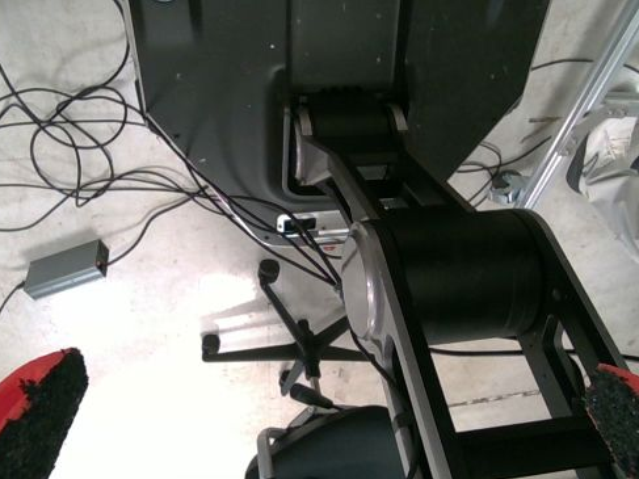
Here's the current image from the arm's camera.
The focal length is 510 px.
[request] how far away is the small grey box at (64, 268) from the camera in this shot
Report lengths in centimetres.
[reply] 129.3 cm
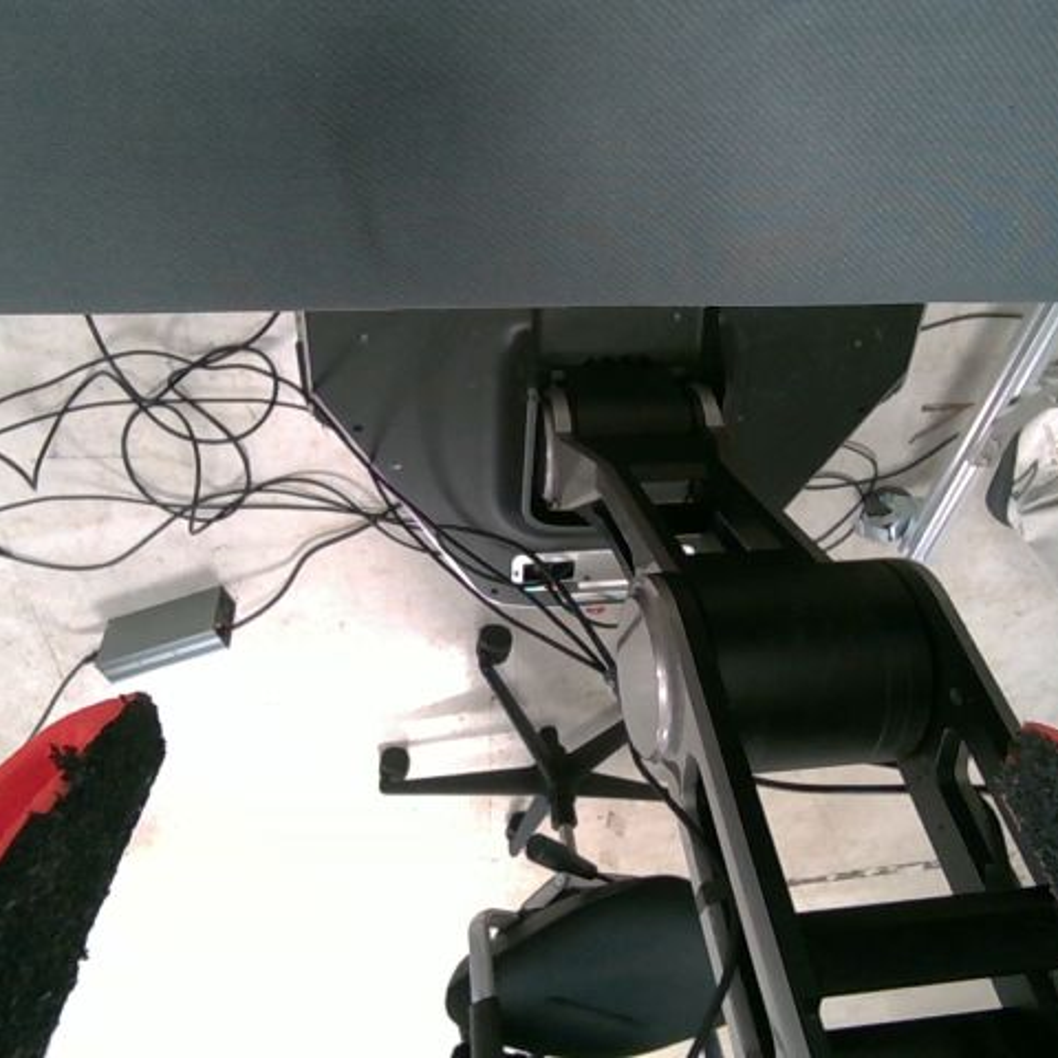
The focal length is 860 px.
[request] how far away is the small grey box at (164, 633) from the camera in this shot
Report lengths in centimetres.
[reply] 133.0 cm
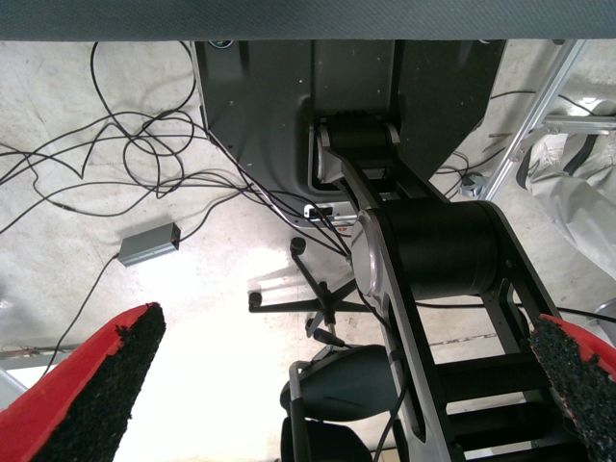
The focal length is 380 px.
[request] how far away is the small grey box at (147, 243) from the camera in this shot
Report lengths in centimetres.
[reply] 129.3 cm
